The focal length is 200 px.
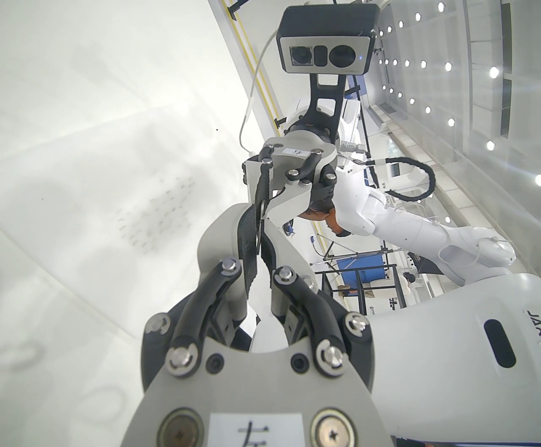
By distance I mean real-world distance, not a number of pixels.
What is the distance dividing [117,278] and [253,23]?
3.271 m

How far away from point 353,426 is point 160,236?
0.261 metres

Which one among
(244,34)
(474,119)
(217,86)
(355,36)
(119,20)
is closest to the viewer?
(355,36)

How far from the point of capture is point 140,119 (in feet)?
0.844

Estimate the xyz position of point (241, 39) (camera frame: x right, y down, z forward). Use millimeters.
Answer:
(-279, -2393, 2511)

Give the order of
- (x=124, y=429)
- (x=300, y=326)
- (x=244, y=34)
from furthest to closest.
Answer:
(x=244, y=34) > (x=124, y=429) > (x=300, y=326)

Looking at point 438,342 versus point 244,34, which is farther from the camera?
point 244,34

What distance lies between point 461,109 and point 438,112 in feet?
2.115

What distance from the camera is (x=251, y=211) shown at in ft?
0.395

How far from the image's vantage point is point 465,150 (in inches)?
164.54

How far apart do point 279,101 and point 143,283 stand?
3232 millimetres

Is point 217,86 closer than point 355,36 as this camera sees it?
No

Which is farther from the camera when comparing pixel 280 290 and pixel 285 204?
pixel 285 204

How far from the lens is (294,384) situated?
5.5cm

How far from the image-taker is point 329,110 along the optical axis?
8.24 inches

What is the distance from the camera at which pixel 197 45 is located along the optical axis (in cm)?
40.2

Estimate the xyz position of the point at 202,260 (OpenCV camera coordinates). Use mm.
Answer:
(-28, 17, 93)

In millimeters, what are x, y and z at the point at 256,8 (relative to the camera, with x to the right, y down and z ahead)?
(-74, -2518, 2203)

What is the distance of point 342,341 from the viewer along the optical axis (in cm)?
6.4

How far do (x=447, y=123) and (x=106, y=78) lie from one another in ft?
21.138

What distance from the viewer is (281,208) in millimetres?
146

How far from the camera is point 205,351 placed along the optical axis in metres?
0.063

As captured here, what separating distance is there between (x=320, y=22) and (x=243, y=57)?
3.106 m
